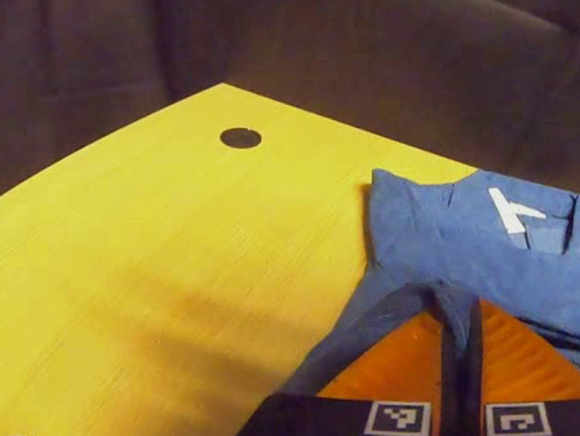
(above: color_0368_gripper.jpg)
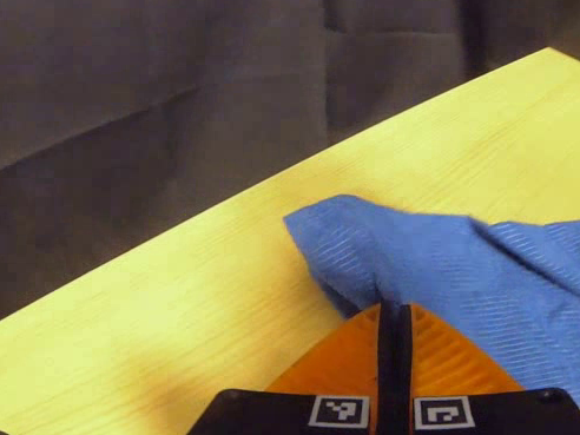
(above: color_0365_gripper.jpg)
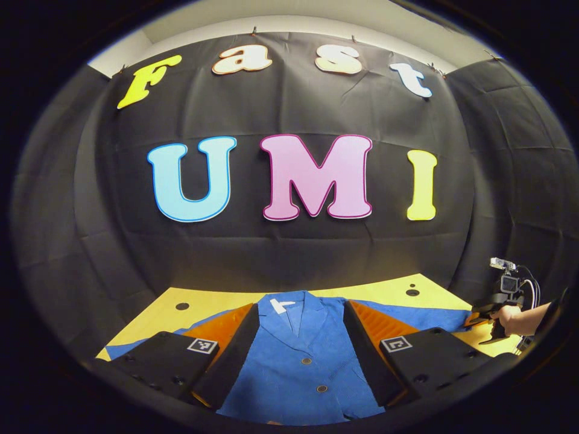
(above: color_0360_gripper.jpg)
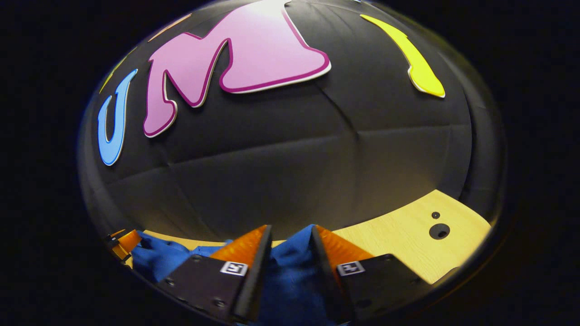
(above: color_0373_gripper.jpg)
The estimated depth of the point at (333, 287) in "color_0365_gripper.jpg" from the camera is 7.6 inches.
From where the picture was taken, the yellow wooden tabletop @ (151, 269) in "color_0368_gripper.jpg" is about 13.5 inches away.
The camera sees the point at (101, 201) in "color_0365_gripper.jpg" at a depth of 22.2 inches.
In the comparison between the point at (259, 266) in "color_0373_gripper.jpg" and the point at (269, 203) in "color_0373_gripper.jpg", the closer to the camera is the point at (259, 266) in "color_0373_gripper.jpg".
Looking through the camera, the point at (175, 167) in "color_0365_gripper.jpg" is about 23.3 inches away.
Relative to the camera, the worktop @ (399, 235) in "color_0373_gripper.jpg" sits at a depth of 7.9 inches.
